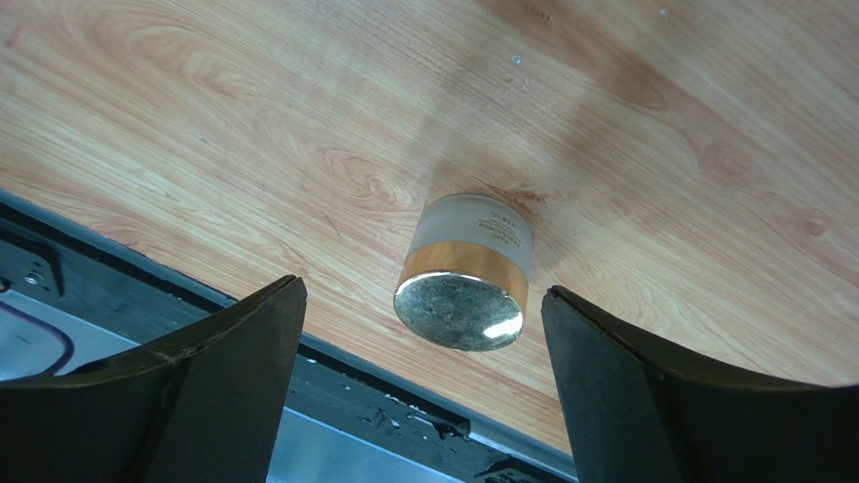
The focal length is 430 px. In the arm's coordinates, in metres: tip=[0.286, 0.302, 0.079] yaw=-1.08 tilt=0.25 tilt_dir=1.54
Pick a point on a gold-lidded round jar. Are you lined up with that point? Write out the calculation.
Gold-lidded round jar: pixel (464, 273)
Where the gripper would land: (453, 186)
Error right in the picture ≈ 0.012 m
Error up in the picture ≈ -0.007 m
Picture right, in the arm's axes = (cos(yaw), sin(yaw)) = (cos(-1.08), sin(-1.08)) = (0.471, -0.882)
Picture up, in the arm's axes = (-sin(yaw), cos(yaw)) = (0.882, 0.471)
Move = error right × picture right + error up × picture up = 0.012 × (0.471, -0.882) + (-0.007) × (0.882, 0.471) = (-0.001, -0.014) m
Goal = tip + move = (0.286, 0.302) + (-0.001, -0.014) = (0.285, 0.288) m
Length of the move = √((-0.001)² + (-0.014)²) = 0.014 m
Lined up (within 0.02 m)? 0.014 < 0.02, so yes
